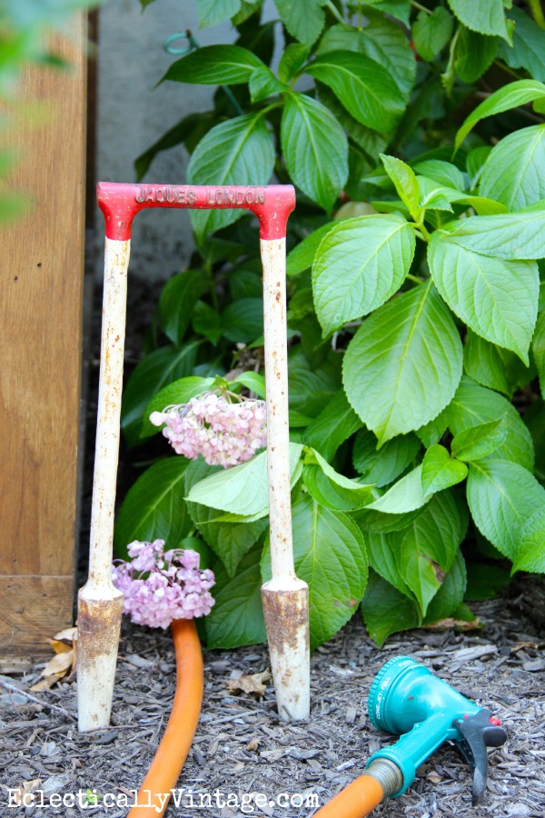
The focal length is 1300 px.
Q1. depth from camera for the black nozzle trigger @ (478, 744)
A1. Close to 0.853 m.

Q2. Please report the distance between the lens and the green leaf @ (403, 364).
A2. It's roughly 0.991 m from the lens.

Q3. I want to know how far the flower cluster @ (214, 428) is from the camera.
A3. 0.953 m or so.

